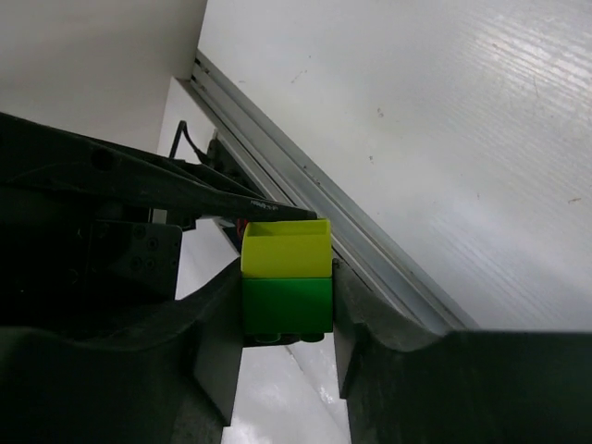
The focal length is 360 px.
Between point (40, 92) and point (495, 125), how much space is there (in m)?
0.635

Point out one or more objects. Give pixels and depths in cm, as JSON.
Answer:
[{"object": "green lego", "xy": [287, 303], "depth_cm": 12.5}, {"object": "aluminium rail", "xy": [370, 250], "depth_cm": 34.4}]

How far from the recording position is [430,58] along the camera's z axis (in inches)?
11.09

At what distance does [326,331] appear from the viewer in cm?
12.5

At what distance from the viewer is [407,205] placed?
0.307m

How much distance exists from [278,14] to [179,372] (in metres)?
0.442

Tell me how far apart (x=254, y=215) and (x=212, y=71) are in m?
0.492

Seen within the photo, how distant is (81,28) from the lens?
531mm

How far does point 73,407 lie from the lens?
42 millimetres

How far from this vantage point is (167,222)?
0.189 meters

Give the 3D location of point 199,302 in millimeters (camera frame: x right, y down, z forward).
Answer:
(-28, 22, 95)

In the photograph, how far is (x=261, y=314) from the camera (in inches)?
4.95

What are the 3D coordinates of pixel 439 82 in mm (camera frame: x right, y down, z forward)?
(104, -105, 277)

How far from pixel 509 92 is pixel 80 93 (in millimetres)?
621

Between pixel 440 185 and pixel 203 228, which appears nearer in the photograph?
pixel 440 185

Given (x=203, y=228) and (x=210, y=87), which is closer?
(x=210, y=87)

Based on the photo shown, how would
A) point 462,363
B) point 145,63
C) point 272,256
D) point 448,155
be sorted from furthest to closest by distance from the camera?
1. point 145,63
2. point 448,155
3. point 272,256
4. point 462,363

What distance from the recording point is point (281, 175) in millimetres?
440
